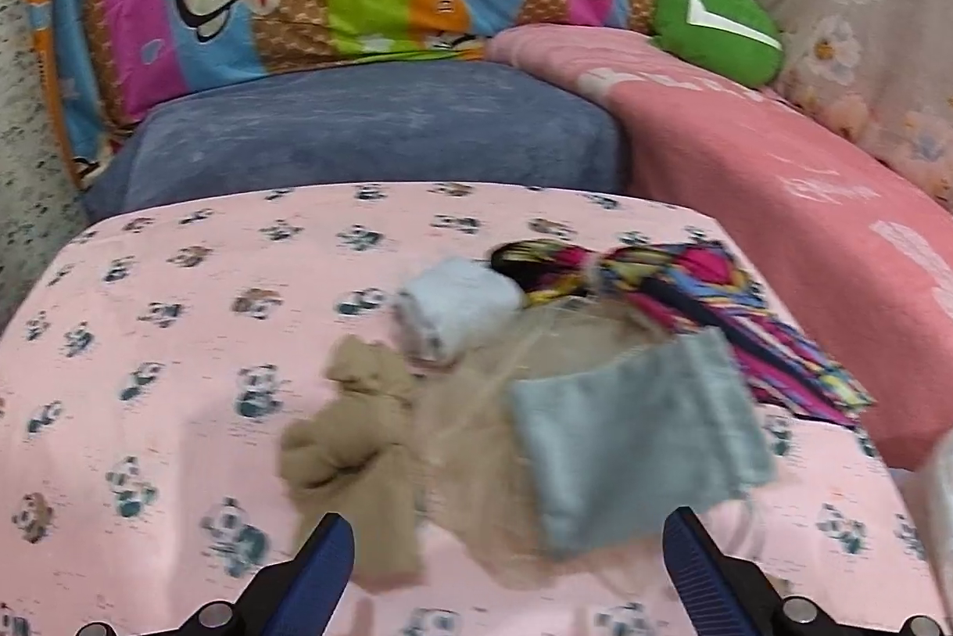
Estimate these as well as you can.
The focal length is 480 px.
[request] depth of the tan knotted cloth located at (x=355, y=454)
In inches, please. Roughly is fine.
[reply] Around 7 inches.
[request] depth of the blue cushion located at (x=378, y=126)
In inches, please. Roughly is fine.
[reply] Around 21 inches.
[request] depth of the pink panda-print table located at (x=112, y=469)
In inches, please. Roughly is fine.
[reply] Around 7 inches.
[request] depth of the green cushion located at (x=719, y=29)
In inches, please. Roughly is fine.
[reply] Around 34 inches.
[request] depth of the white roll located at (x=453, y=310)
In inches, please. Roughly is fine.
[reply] Around 9 inches.
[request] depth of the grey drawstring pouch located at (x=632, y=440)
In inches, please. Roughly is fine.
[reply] Around 7 inches.
